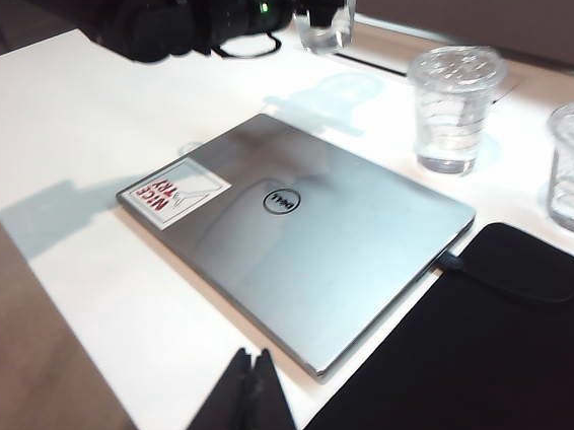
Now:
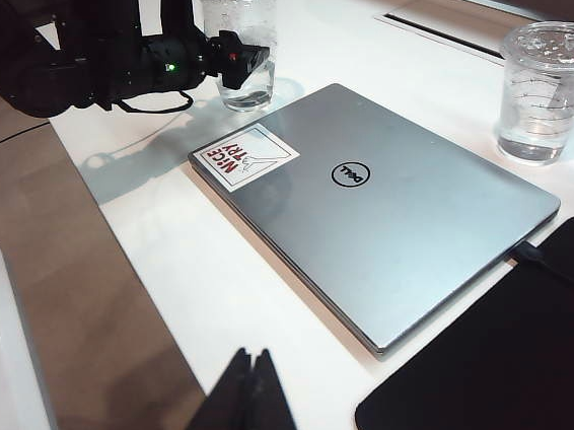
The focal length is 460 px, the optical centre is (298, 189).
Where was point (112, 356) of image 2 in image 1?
[56, 412]
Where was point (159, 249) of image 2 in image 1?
[91, 297]
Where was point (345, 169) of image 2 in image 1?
[276, 197]
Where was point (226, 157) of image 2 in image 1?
[156, 194]
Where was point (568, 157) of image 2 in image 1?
[480, 168]
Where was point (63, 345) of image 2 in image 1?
[2, 406]
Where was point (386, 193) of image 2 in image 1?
[317, 217]
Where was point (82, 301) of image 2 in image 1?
[19, 357]
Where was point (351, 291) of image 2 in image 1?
[288, 318]
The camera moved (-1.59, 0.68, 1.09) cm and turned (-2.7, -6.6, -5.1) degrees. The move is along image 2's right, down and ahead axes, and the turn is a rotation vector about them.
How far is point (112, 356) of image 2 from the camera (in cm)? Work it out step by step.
Match in image 1: (56, 412)
Lens distortion: small
Corrected for the turn = (56, 412) rotated by (2.7, 6.6, 5.1) degrees = (108, 357)
Parallax in x = 108 - 112 = -4 px, too small to triangulate
Depth: about 117.1 cm
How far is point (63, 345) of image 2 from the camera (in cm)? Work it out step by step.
Match in image 1: (2, 406)
Lens distortion: small
Corrected for the turn = (2, 406) rotated by (2.7, 6.6, 5.1) degrees = (61, 345)
Parallax in x = 61 - 63 = -2 px, too small to triangulate
Depth: about 121.0 cm
